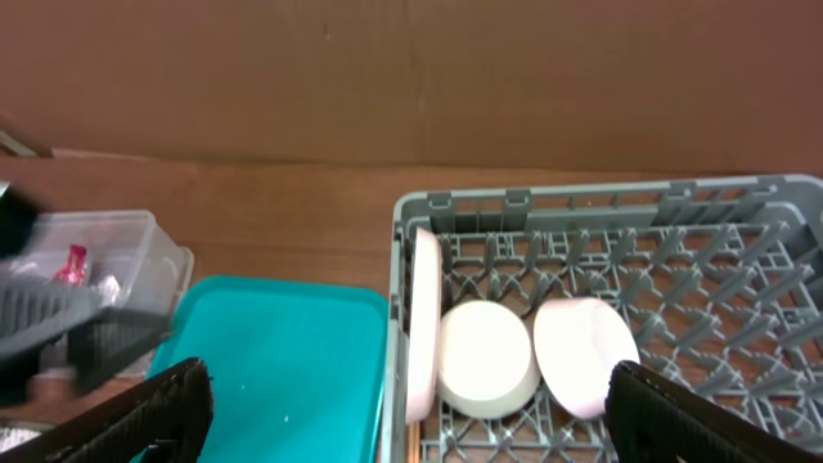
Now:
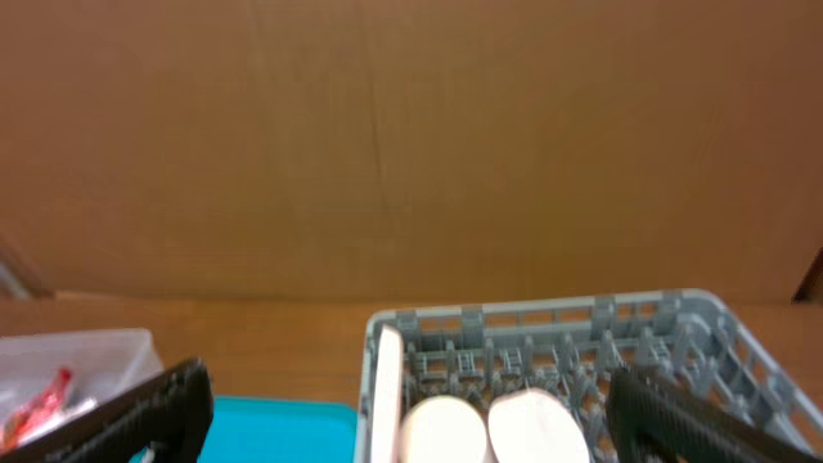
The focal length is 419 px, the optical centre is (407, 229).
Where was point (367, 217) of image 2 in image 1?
[390, 70]
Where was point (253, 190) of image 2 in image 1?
[243, 34]
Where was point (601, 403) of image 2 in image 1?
[656, 303]
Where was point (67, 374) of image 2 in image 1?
[81, 252]
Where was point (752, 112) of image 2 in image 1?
out of view
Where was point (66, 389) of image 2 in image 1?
[83, 266]
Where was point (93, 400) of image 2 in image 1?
[114, 278]
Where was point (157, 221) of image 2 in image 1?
[135, 74]
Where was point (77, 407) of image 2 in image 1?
[100, 284]
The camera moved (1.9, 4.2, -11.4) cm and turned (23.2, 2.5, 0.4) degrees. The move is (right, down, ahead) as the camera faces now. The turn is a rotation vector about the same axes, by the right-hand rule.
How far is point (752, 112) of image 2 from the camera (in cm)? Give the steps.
Match in image 1: out of view, so can't triangulate
Depth ≈ 52.6 cm
